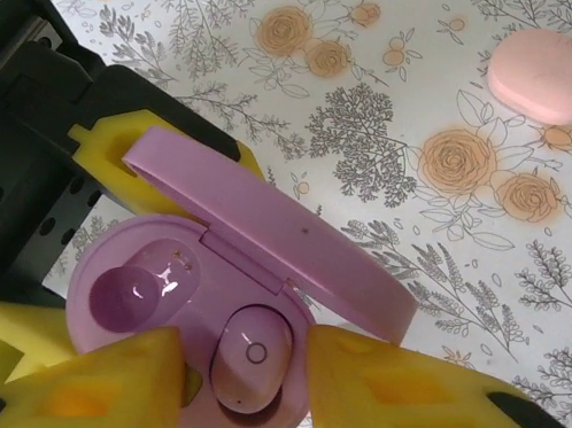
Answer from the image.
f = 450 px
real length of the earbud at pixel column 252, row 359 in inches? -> 0.9
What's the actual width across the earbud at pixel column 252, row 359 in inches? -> 0.6
